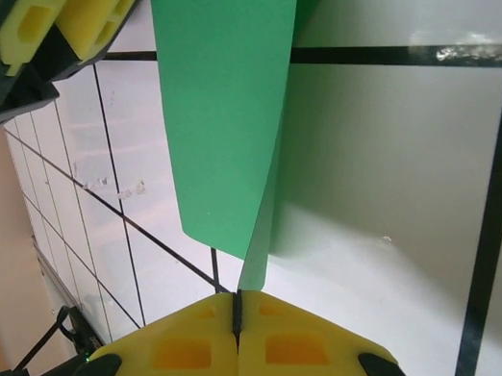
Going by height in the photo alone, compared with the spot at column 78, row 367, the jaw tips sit higher.
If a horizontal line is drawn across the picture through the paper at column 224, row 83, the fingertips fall below it.
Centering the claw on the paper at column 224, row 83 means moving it 0.4cm to the left and 4.3cm up.
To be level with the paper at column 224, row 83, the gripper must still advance 5.6cm.
